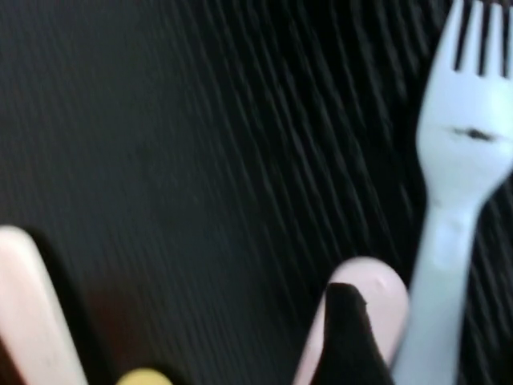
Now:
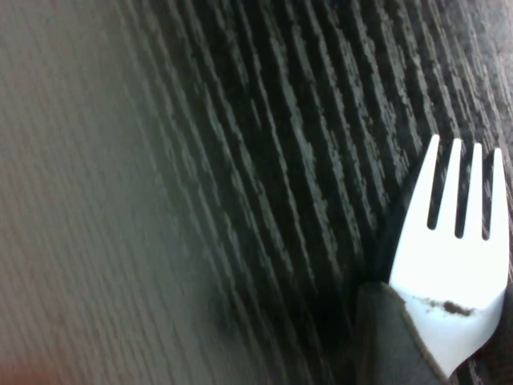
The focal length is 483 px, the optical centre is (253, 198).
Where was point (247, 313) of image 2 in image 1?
[303, 147]
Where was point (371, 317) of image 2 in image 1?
on the gripper
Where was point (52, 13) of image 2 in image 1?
out of view
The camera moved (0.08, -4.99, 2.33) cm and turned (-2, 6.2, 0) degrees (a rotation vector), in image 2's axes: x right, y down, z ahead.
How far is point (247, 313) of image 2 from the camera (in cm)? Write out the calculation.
In image 1: (303, 147)
Lens distortion: small
Without the rotation = (303, 147) rotated by (2, -6.2, 0) degrees = (251, 130)
Parallax in y = 130 - 313 = -183 px
Pixels from centre = 130 - 198 = -68 px
Depth = (focal length * move down - pixels from centre * move ahead) / parallax = (483 * (-4.99) - (-68) * 2.33) / (-183) = (-2410.17 - (-158.44)) / (-183) = -2251.73 / (-183) = 12.3 cm
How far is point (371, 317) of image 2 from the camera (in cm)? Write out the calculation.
In image 1: it moves with the camera, so can't triangulate
Estimated depth ~ 9.3 cm
